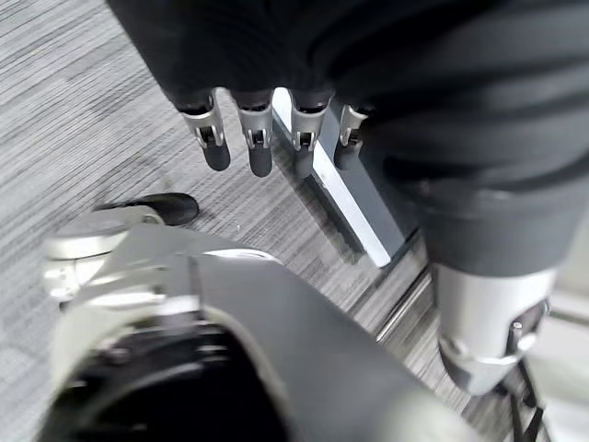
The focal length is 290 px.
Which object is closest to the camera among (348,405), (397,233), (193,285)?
(348,405)

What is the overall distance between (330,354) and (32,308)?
2.020ft

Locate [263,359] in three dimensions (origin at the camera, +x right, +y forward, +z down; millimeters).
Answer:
(-10, 81, 34)

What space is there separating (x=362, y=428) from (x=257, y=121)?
0.15 meters

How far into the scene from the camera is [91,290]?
116 millimetres

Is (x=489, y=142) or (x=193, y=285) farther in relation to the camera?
(x=193, y=285)

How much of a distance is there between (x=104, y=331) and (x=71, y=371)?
0.57 inches

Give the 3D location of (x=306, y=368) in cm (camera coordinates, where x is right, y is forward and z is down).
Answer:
(0.1, 7.7, 3.5)

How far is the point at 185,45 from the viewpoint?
6.6 cm

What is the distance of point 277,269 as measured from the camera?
129 millimetres

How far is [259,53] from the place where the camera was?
65mm

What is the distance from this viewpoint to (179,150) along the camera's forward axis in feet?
1.83

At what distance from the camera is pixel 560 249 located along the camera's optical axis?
53 mm

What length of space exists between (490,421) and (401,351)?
0.61 metres

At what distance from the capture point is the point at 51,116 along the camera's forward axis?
1.555 ft

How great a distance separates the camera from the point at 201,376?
0.251 feet

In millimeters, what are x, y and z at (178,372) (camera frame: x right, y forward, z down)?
(-32, 77, 36)

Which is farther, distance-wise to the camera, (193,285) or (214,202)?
(214,202)

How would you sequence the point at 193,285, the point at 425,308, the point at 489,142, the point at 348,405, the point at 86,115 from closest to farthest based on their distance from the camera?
the point at 489,142 < the point at 348,405 < the point at 193,285 < the point at 86,115 < the point at 425,308

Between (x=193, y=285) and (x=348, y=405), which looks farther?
(x=193, y=285)

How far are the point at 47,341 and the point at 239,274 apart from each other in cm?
58.1

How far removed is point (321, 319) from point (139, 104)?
0.59 meters

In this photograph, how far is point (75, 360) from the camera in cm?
8.3
